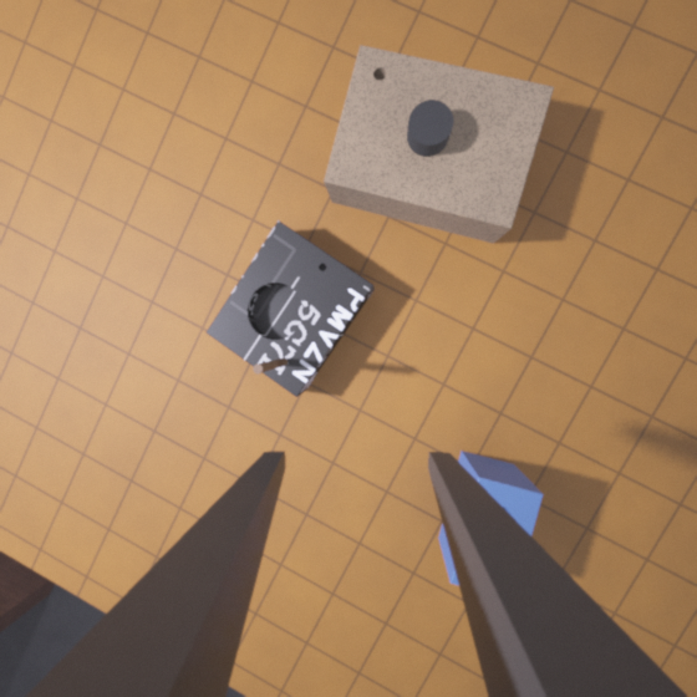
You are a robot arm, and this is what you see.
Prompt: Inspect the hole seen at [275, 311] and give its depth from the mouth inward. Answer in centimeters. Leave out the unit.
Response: 1.0

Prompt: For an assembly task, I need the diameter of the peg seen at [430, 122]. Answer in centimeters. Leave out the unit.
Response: 2.3

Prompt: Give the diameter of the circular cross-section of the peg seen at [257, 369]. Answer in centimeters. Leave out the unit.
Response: 0.5

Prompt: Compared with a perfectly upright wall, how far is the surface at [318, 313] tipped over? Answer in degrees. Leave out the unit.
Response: 90

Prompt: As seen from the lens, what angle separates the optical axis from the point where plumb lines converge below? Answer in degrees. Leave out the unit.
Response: 6

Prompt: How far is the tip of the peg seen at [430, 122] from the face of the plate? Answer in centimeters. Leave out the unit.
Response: 1.3

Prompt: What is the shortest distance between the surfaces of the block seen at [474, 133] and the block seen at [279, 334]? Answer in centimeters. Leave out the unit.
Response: 3.1

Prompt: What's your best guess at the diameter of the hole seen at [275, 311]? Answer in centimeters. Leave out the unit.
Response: 3.5

